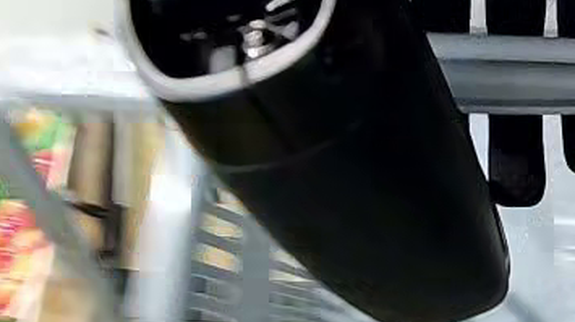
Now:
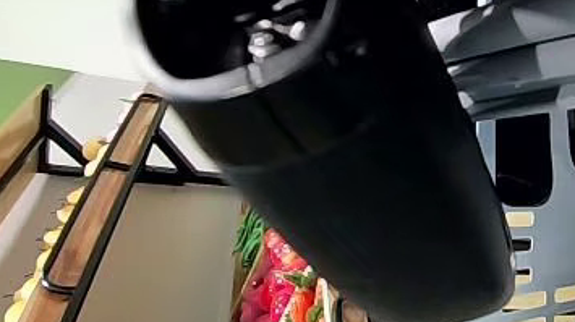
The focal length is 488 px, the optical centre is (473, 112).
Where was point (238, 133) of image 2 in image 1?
on the gripper
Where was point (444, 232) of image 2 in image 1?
on the gripper
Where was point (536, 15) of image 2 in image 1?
moved
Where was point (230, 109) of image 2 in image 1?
on the gripper
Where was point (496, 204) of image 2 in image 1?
on the gripper
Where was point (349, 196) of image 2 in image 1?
on the gripper
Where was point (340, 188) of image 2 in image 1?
on the gripper
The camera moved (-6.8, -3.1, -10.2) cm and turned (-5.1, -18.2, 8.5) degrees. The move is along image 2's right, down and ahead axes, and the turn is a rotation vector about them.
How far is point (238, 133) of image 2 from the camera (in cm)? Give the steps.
Match in image 1: it moves with the camera, so can't triangulate
Estimated depth ≈ 5.4 cm
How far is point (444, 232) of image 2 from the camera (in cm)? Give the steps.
Match in image 1: it moves with the camera, so can't triangulate
Estimated depth ≈ 6.9 cm
